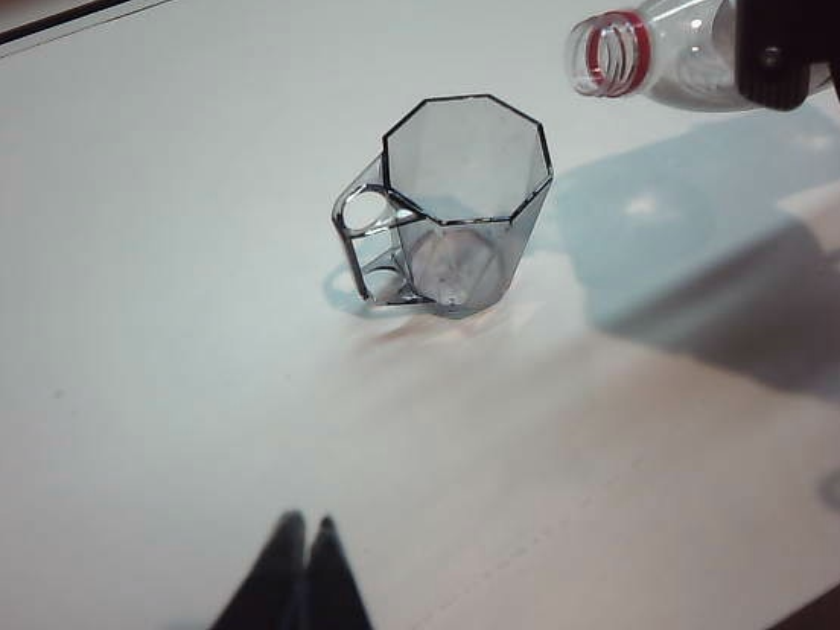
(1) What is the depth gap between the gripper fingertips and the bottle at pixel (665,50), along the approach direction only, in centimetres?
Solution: ~21 cm
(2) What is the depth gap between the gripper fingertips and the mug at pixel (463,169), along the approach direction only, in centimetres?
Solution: ~29 cm
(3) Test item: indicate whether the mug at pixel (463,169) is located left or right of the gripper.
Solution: right
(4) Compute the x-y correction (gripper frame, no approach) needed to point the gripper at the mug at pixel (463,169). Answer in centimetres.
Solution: right: 5 cm, down: 6 cm
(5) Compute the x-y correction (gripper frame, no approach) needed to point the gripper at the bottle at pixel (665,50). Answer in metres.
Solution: right: 0.12 m, up: 0.02 m
